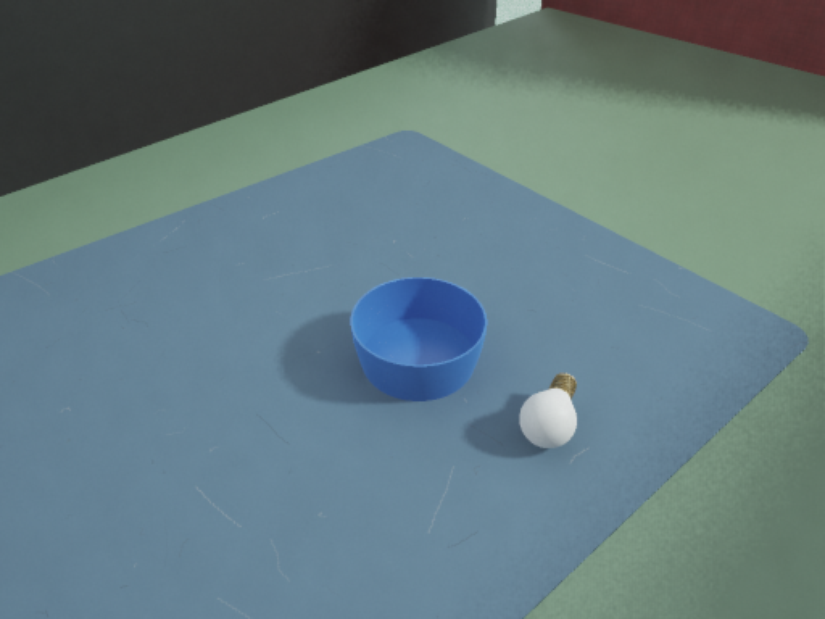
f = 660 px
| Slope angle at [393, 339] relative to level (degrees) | 0 degrees |
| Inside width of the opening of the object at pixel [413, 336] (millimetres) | 78 millimeters |
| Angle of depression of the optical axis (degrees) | 40 degrees |
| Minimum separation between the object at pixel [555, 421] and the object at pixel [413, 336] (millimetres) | 39 millimeters |
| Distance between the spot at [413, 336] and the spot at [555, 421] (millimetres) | 118 millimeters |
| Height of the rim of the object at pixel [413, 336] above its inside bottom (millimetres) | 30 millimeters |
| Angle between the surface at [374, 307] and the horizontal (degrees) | 83 degrees |
